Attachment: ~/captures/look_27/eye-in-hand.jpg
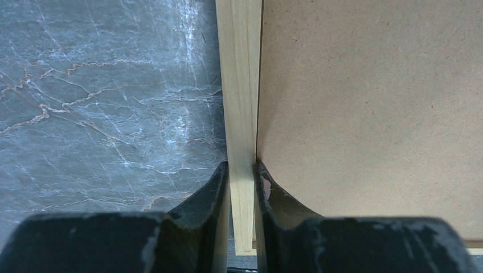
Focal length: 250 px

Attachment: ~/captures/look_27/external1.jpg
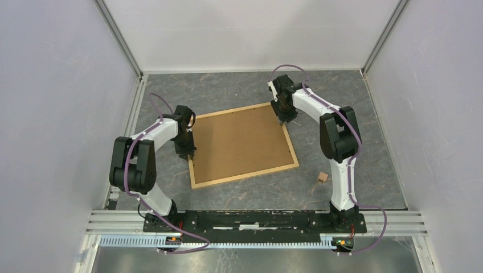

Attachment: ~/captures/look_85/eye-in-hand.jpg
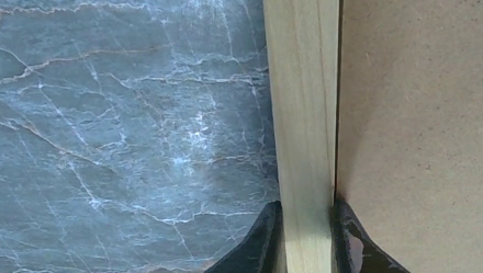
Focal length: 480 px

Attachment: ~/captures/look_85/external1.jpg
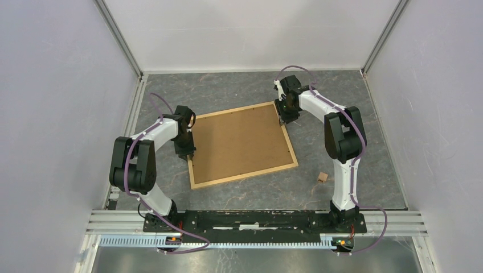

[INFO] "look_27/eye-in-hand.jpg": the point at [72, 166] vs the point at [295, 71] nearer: The point at [295, 71].
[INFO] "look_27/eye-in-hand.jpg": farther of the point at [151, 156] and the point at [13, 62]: The point at [151, 156].
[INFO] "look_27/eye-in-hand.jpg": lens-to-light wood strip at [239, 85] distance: 112mm.
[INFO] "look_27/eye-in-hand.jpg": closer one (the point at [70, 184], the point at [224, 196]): The point at [224, 196].
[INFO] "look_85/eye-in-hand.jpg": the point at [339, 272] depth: 90mm.
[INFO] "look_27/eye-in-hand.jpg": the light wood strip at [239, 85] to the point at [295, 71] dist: 26mm.
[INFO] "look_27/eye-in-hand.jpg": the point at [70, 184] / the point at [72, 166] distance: 23mm.
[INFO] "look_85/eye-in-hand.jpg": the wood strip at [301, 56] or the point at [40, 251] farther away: The point at [40, 251].
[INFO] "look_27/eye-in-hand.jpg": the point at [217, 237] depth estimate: 66mm.
